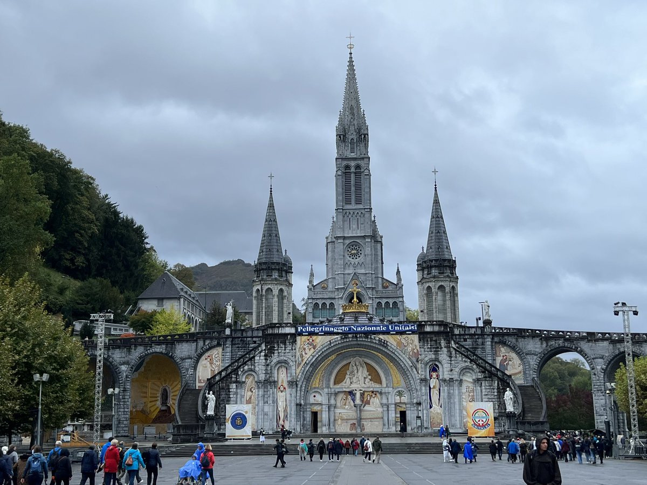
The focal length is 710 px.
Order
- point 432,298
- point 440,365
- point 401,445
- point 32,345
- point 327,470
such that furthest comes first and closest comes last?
point 432,298 > point 440,365 > point 401,445 > point 32,345 > point 327,470

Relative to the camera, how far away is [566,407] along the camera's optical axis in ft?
249

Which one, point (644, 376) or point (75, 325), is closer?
point (644, 376)

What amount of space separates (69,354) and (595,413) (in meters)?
37.9

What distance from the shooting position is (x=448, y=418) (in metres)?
50.9

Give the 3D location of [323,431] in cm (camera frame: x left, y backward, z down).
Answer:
(2, -5219, 1392)

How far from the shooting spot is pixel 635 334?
2044 inches

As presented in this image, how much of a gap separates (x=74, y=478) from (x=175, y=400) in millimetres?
34725

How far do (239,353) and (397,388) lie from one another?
12834mm

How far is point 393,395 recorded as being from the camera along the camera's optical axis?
172 feet

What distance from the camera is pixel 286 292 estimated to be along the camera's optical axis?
230ft

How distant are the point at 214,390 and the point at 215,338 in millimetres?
5797

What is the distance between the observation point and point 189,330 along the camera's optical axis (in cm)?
7762

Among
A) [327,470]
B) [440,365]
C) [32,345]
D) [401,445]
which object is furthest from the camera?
[440,365]

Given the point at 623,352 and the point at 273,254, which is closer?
the point at 623,352

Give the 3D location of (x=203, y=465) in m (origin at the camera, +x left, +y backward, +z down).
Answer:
(3.44, -20.39, 6.41)

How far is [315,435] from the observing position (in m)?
49.9

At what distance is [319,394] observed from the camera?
53.0 m

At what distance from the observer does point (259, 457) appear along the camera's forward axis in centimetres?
3916

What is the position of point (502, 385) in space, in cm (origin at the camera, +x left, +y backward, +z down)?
(-1271, -5053, 1018)

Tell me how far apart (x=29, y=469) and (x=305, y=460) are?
20.9 m

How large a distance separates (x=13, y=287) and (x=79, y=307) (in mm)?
30482
